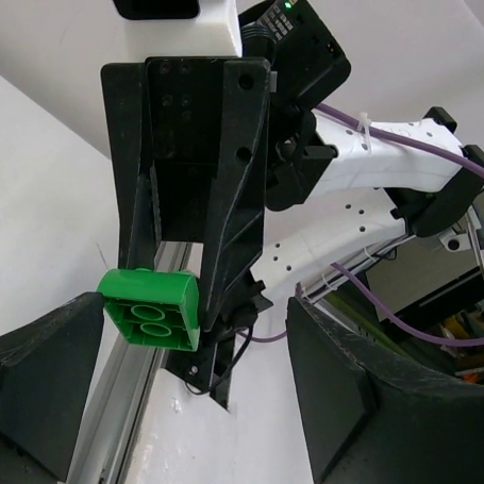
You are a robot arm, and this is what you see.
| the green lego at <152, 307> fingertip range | 1.5 centimeters |
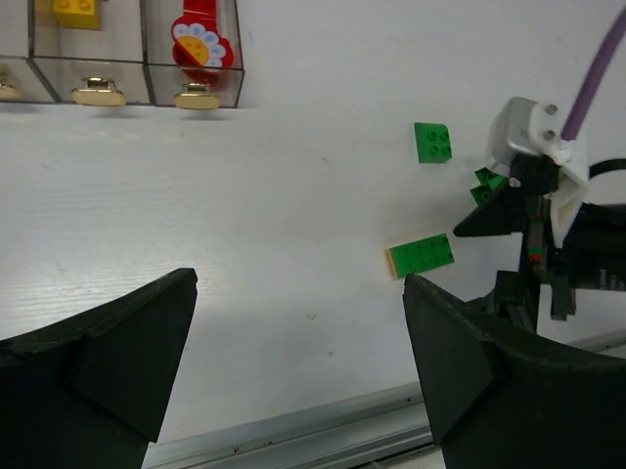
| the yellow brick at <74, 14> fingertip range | 35.7 centimeters |
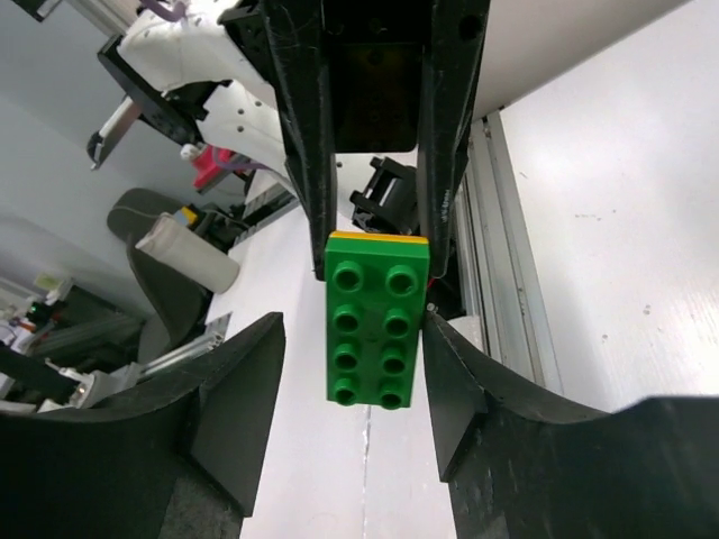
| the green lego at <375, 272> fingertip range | 2.8 centimeters |
